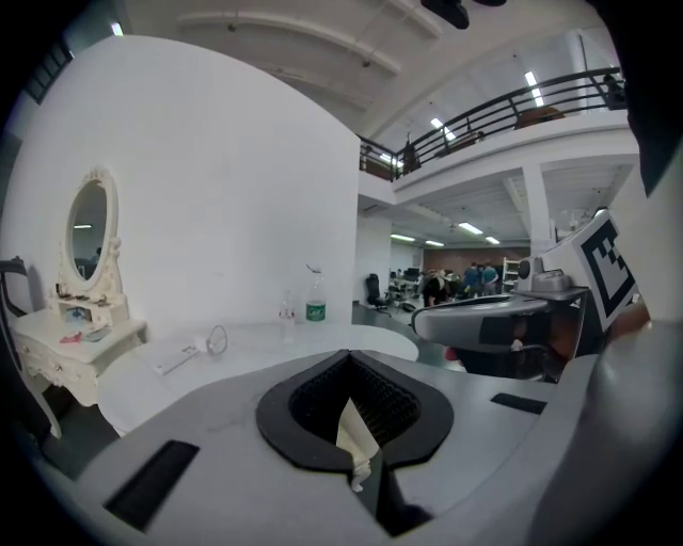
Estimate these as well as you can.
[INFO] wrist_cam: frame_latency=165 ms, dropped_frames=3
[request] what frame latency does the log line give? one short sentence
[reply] The logged frame latency is 165 ms.
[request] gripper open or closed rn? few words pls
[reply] Open, at least partly
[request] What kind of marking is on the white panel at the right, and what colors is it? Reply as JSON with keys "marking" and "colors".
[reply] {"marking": "square fiducial-style tag", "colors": ["black", "white"]}
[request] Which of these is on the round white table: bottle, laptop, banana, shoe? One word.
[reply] Bottle
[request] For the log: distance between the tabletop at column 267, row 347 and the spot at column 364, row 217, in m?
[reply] The distance is about 4.044 m.
